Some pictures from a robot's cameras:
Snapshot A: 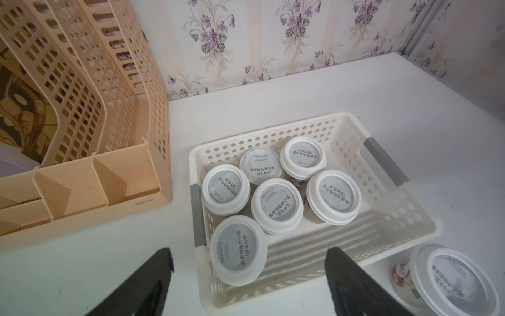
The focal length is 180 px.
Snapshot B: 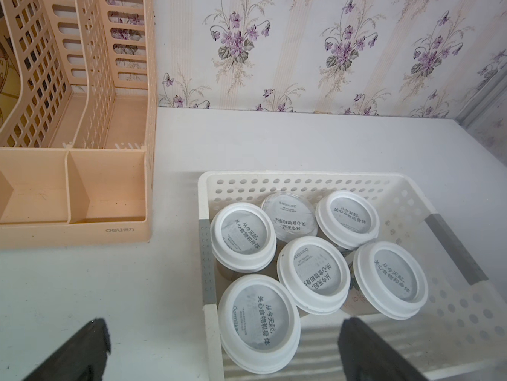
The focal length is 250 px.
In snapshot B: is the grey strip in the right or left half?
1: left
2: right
2
